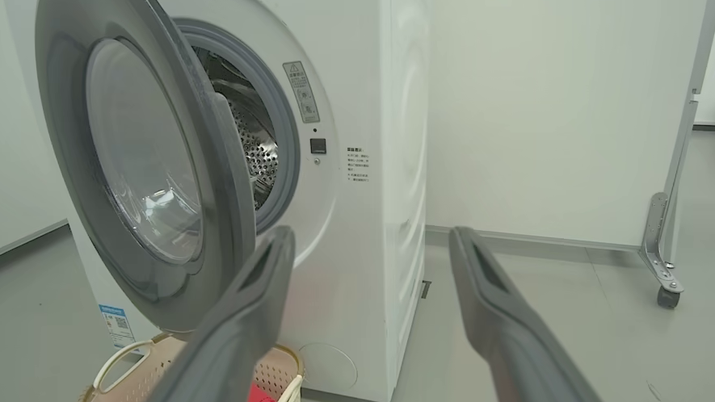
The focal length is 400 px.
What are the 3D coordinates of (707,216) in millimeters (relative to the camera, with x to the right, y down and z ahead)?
(1233, 54, 1368)

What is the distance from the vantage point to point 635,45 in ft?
3.02

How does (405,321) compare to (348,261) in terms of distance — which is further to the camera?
(405,321)

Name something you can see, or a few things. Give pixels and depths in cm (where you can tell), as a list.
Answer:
- door (74, 113): 59.2 cm
- steel drum (252, 146)

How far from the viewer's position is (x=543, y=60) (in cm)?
98.2

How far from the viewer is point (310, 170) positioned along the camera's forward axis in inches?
21.81

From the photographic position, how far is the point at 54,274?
3.940ft

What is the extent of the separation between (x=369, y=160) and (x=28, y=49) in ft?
1.70

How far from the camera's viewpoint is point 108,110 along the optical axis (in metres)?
0.60

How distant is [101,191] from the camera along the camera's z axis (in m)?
0.64

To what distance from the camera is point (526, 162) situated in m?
1.06

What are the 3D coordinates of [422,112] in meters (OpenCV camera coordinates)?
(0.132, -0.181, 0.830)

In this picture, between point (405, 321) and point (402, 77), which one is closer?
point (402, 77)

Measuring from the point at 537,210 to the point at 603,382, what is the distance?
1.671ft

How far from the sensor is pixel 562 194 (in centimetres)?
106.3

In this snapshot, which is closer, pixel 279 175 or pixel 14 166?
pixel 279 175

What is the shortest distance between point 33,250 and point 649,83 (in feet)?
6.21

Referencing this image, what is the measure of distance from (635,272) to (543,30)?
2.201 feet
